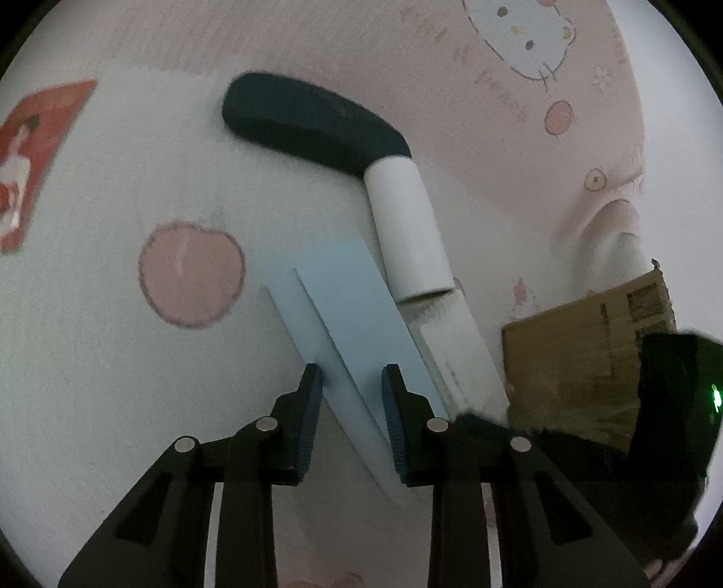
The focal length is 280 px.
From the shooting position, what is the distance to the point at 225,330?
119 mm

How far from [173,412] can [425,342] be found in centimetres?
15.8

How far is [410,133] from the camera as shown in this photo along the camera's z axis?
9.43 inches

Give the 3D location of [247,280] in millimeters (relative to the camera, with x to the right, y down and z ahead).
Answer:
(-54, -11, 132)

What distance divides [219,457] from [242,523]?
0.029 m

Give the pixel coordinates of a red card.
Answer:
(28, 158)

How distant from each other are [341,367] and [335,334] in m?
0.018

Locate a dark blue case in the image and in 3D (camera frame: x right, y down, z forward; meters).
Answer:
(312, 123), at (-0.028, -0.115, 0.150)

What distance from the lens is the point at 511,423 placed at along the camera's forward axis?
24.0 centimetres

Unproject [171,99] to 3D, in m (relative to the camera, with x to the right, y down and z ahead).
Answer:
(-0.123, -0.136, 0.117)

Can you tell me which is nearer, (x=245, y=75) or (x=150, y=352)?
(x=150, y=352)

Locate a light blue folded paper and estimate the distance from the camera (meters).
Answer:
[356, 316], 0.127 meters

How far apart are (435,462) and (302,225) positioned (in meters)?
0.142

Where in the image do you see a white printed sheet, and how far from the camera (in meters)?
(456, 343), 0.206 meters

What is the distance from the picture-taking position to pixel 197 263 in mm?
118

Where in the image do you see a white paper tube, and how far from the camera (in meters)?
(408, 227), 0.170 meters

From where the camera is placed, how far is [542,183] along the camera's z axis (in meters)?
0.360

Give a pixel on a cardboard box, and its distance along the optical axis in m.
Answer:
[582, 358], 0.189 m

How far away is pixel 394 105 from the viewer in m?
0.212

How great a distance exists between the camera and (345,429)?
13.8cm

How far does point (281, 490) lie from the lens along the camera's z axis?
0.109 meters

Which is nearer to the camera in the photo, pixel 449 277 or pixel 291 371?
pixel 291 371

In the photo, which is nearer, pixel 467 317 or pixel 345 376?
pixel 345 376
